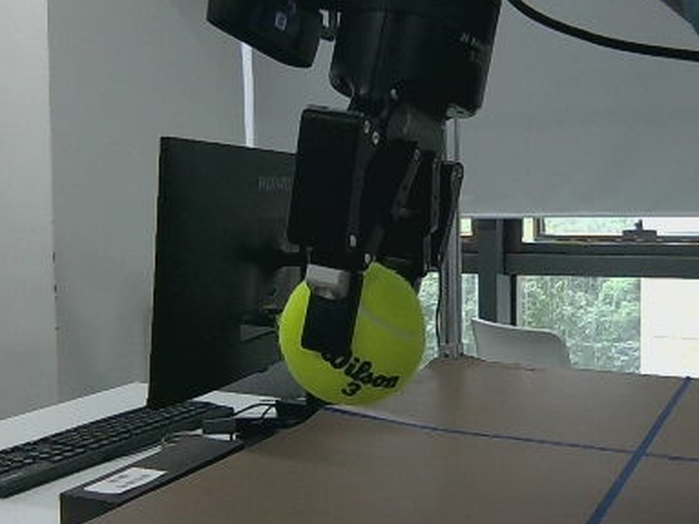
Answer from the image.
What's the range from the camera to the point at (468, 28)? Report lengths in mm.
The depth is 367 millimetres.
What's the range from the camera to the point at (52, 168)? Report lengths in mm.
The depth is 2244 millimetres.
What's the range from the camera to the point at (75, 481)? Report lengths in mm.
The depth is 1173 millimetres.
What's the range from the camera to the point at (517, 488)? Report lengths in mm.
The depth is 795 millimetres.
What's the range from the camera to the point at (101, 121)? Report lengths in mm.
The depth is 2386 millimetres.
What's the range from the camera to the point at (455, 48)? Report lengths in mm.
The depth is 367 millimetres.
